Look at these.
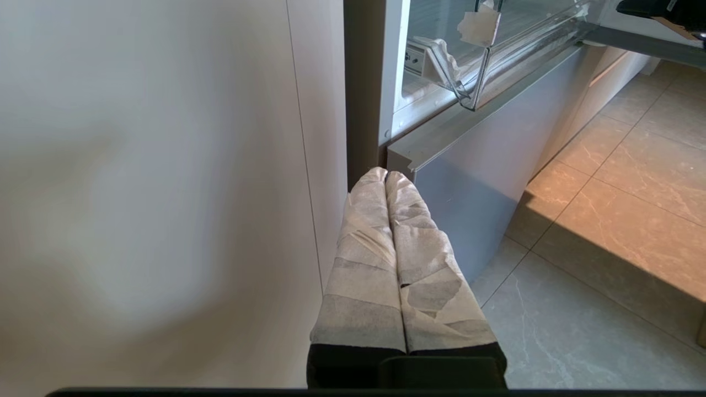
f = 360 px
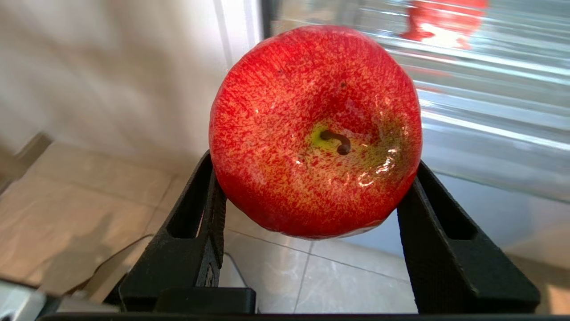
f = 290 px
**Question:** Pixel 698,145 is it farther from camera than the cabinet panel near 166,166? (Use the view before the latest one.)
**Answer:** Yes.

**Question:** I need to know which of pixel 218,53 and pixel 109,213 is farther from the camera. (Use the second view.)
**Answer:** pixel 109,213

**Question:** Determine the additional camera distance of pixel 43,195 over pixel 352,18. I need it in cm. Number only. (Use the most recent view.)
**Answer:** 66.6

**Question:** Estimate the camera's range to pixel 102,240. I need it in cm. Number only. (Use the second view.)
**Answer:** 103.5

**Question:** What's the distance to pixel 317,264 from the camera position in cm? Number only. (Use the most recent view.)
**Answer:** 99.1

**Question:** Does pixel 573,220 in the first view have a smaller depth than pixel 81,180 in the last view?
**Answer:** No.

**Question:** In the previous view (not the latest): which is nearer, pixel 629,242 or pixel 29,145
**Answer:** pixel 29,145

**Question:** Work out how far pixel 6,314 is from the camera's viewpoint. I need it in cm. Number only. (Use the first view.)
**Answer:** 25.5

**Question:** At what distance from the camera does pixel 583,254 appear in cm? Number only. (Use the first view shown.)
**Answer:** 129.0

